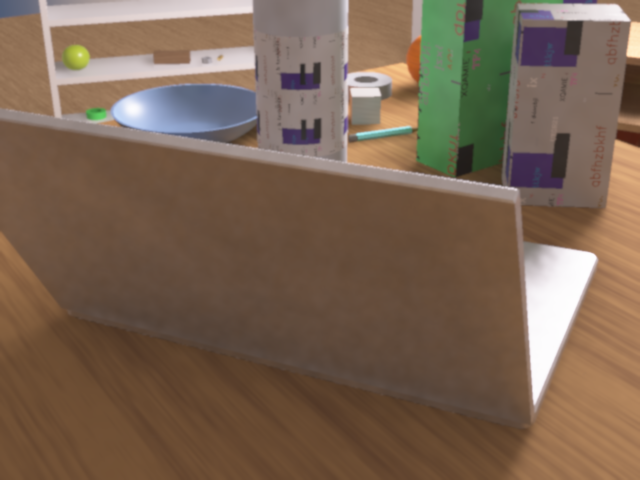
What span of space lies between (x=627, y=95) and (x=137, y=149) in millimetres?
1757

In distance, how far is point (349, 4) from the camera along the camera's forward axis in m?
5.450

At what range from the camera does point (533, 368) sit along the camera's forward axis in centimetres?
62.3

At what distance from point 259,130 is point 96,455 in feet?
1.394

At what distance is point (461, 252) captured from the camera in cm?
45.2

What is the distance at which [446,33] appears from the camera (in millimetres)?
905

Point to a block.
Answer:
[365,106]

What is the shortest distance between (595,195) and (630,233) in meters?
0.059

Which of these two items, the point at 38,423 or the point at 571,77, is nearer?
the point at 38,423

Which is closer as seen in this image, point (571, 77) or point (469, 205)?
point (469, 205)

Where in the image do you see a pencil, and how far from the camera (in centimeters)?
(381, 134), 105.3 centimeters

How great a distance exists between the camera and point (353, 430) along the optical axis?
23.02 inches

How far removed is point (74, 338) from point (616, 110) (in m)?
0.503

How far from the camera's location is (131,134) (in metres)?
0.482

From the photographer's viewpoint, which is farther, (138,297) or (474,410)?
(138,297)

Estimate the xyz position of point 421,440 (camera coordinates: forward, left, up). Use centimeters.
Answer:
(57.5, -6.2, -12.2)

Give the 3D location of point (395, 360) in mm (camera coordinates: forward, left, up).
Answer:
(573, -46, -73)

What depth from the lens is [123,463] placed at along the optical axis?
1.832 feet

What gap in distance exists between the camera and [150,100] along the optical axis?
110.3cm
